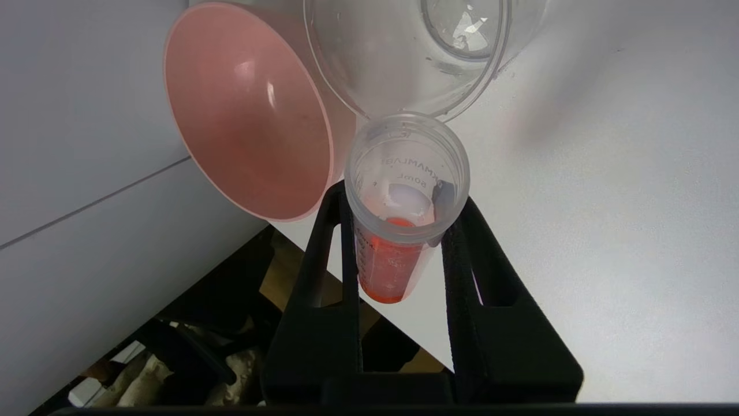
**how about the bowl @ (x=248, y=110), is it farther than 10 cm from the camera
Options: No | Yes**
Yes

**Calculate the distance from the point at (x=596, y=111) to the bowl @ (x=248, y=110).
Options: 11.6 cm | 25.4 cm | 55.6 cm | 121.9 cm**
25.4 cm

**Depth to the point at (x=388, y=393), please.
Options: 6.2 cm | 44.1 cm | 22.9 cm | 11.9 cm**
6.2 cm

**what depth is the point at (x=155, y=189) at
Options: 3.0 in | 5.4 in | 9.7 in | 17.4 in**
17.4 in

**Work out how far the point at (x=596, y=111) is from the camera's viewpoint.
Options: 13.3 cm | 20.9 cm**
20.9 cm

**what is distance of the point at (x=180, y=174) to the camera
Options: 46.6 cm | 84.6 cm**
46.6 cm

